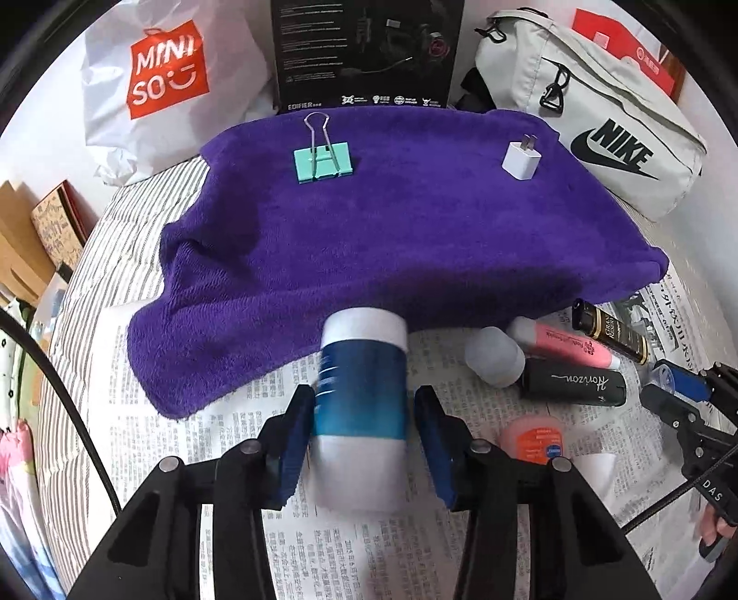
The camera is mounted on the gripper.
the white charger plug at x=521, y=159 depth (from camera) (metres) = 0.20
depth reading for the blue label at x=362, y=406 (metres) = 0.09
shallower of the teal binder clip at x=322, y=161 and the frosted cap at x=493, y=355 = frosted cap
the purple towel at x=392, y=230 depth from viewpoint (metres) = 0.17
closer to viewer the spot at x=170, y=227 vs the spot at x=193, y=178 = spot at x=170, y=227
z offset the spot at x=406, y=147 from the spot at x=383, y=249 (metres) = 0.06
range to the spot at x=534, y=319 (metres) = 0.15
